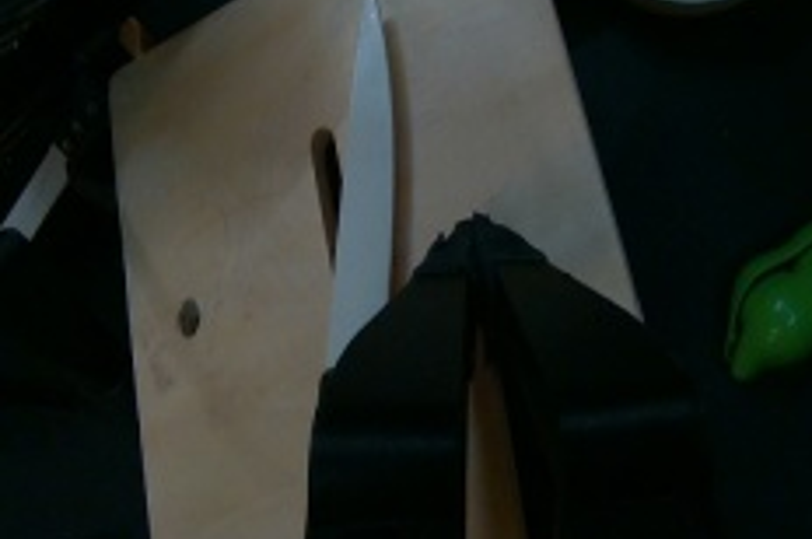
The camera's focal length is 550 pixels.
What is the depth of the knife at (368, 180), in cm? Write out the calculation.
Real size ≈ 1.5 cm
Edges: (343, 179), (395, 183)
Size in the image = √((395 - 343)² + (183 - 179)²) = 52 px
Distance = focal length · real size / size in the image = 550 · 1.5 / 52 = 15.9 cm
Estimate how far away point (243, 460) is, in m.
0.15
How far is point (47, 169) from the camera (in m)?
0.29
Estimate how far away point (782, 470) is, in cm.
20.6
